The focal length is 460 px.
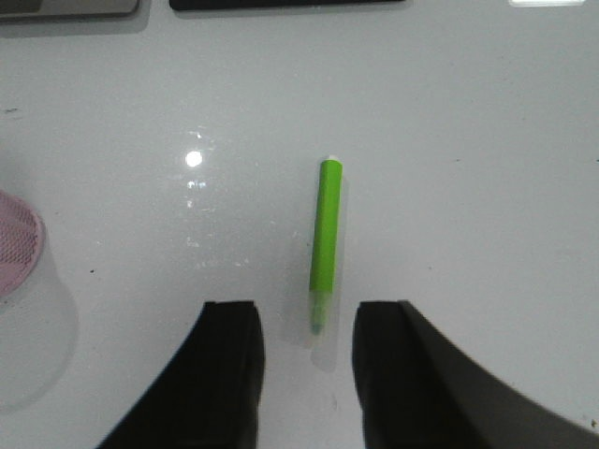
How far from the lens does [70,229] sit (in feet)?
1.10

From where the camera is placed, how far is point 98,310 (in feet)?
1.03

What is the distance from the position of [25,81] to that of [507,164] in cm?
38.6

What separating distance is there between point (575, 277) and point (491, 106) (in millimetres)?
137

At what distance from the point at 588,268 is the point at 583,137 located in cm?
10.0

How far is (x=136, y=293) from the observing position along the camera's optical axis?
1.035 feet

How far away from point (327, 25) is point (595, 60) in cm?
21.4

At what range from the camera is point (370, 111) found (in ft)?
1.17

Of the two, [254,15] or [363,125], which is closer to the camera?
[363,125]

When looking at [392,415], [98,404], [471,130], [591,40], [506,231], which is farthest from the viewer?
[591,40]

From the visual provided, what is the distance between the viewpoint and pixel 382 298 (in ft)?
1.00

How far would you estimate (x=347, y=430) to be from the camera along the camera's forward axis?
279 mm

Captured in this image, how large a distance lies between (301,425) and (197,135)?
219mm

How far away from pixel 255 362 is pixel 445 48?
34.8 centimetres

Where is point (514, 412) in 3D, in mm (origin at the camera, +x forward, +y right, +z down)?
(69, 32, 30)

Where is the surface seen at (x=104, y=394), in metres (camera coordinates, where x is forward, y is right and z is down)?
(0.294, -0.121, 0.114)

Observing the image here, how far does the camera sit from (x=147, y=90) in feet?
1.23

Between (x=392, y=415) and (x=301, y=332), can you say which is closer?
(x=392, y=415)

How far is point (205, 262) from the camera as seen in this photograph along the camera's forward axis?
0.32 meters

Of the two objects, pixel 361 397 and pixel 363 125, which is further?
pixel 363 125

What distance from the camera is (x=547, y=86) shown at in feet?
1.17

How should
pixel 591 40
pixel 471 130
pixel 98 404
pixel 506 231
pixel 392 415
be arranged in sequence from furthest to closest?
pixel 591 40
pixel 471 130
pixel 506 231
pixel 98 404
pixel 392 415

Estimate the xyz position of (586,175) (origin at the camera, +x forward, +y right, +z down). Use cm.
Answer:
(33.0, 20.5, -2.7)
